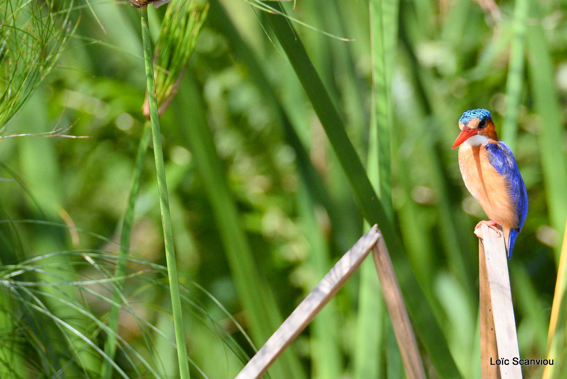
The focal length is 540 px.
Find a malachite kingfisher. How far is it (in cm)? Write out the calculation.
Location: (492, 175)
Opposite edges: (467, 110), (511, 256)
Size in the image = sqrt((511 - 467)^2 + (256 - 110)^2) = 152 px
Real size: about 10.2 cm
Depth = focal length * real size / size in the image = 540 * 10.2 / 152 = 36.2 cm
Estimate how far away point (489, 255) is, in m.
0.380
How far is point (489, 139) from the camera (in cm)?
35.8
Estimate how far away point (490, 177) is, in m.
0.356
